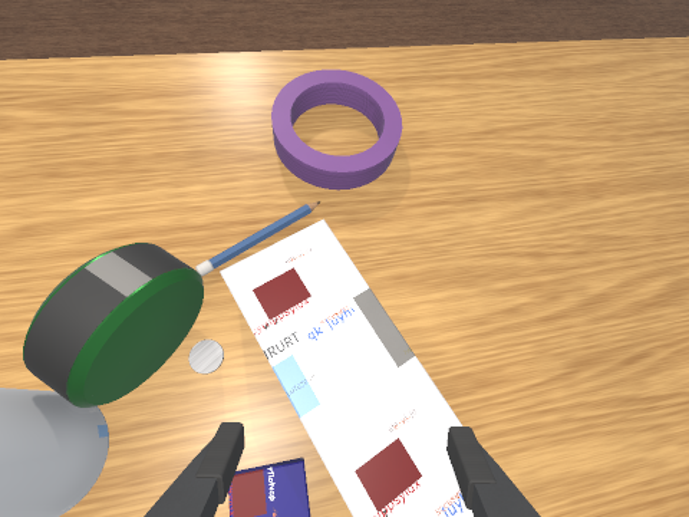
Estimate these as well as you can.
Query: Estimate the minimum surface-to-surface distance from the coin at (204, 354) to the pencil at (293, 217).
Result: ~0.044 meters
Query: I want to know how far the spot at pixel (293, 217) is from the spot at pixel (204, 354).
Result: ~0.112 meters
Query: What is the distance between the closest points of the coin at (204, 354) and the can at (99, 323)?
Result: ~0.007 meters
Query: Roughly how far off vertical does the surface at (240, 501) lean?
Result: ~90 deg
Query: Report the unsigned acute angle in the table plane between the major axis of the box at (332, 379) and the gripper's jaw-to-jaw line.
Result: ~57 deg
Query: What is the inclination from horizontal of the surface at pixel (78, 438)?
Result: ~90 deg
